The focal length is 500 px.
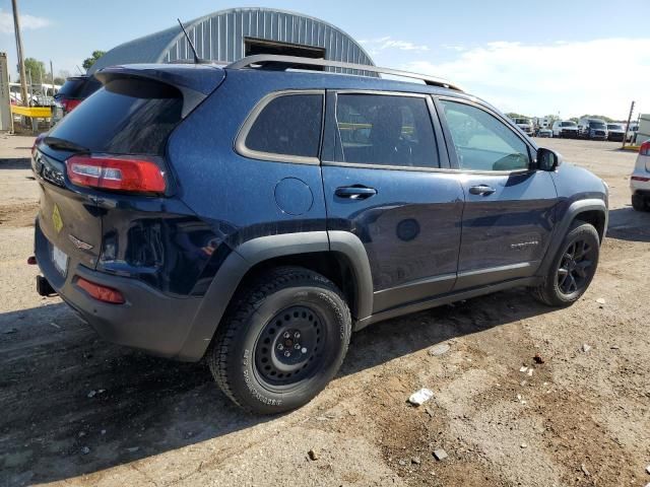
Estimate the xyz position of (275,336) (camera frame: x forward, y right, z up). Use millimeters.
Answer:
(2719, -267, -504)

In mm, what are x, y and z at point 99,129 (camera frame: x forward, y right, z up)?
(2508, -1130, 571)

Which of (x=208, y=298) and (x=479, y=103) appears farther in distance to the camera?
(x=479, y=103)

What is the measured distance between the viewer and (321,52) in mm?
17438

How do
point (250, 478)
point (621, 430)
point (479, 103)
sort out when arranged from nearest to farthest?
point (250, 478), point (621, 430), point (479, 103)

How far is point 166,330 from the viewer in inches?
93.6

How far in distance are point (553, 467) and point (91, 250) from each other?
2491mm

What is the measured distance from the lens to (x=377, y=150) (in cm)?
306

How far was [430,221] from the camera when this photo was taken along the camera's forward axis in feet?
10.4

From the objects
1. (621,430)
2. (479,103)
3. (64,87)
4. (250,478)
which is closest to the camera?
(250,478)

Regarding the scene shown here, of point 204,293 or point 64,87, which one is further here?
point 64,87

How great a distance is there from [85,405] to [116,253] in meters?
1.05

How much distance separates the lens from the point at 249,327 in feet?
8.30

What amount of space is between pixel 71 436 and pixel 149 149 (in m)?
1.51

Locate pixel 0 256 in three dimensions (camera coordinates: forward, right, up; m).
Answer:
(5.08, -3.29, -0.13)

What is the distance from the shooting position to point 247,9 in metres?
15.9

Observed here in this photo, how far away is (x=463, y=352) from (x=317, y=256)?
1.47 metres

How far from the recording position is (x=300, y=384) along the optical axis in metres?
2.87

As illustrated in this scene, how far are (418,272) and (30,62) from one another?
94.6 metres

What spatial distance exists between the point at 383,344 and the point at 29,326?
2.58m

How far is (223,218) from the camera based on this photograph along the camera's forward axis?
2.37 meters

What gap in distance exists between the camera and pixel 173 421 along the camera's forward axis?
2.70 meters

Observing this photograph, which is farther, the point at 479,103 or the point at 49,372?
the point at 479,103
